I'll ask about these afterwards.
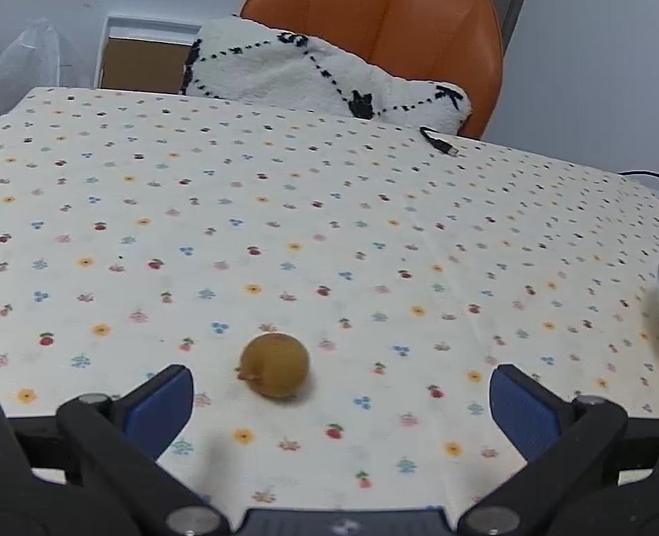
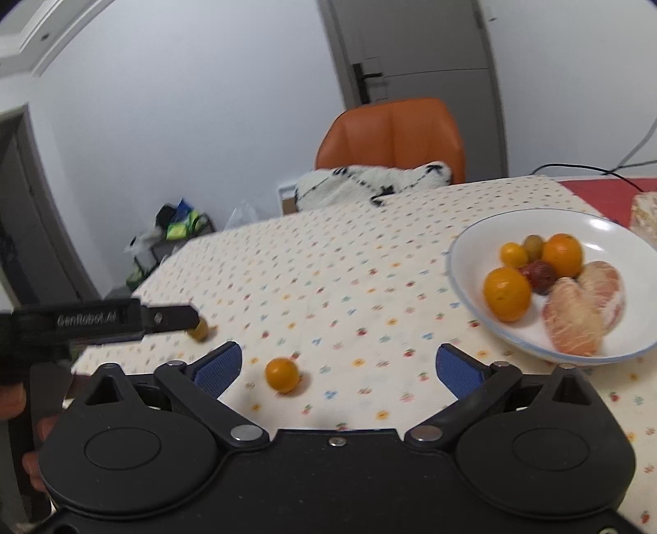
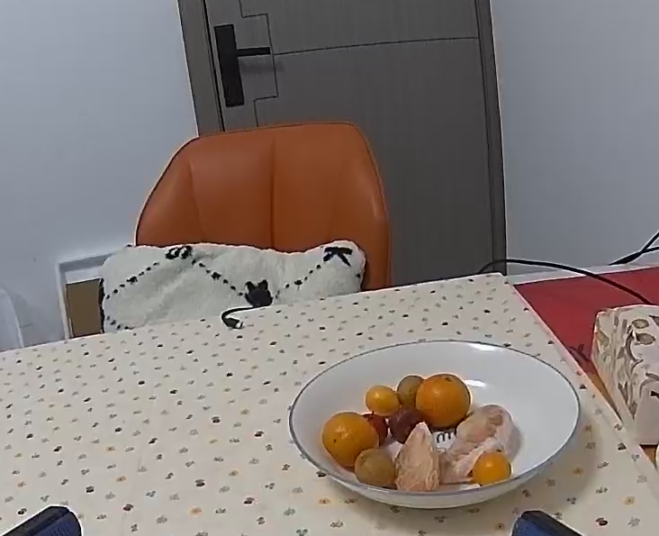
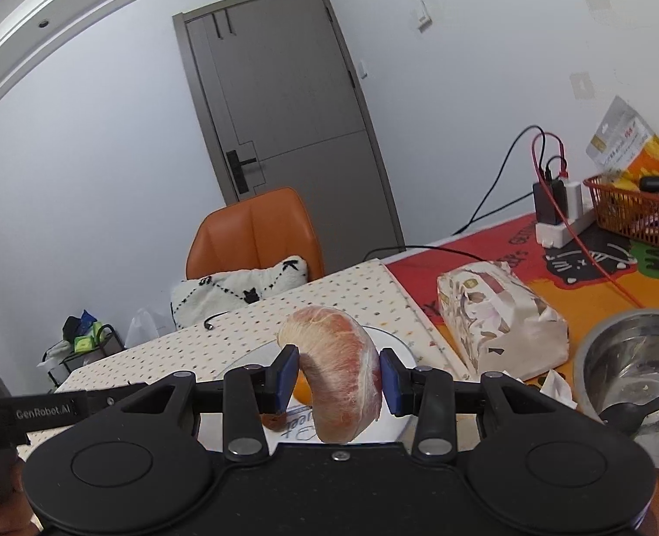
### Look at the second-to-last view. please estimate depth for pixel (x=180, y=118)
185.6 centimeters.

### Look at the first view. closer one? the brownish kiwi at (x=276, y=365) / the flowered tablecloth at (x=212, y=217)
The brownish kiwi.

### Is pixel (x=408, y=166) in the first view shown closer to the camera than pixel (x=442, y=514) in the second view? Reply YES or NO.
NO.

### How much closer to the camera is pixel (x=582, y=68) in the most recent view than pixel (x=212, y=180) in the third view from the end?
134.6 centimeters.

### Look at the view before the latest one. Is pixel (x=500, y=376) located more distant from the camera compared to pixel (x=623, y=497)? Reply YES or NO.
YES.

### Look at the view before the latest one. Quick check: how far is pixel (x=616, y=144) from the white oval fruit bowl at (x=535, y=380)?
101.2 centimeters.

